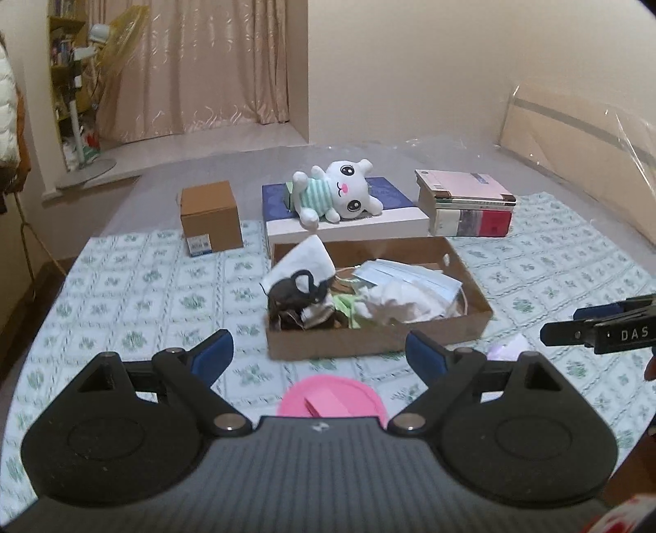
viewer distance to the point at x=500, y=261: 24 inches
more remote of the point at x=485, y=229 and the point at x=368, y=359: the point at x=485, y=229
camera depth of the point at x=127, y=216: 31 inches
the point at x=327, y=31 / the point at x=368, y=359 distance: 53 inches
the point at x=354, y=406 range from camera: 9 inches
distance camera to the point at x=327, y=31: 43 inches
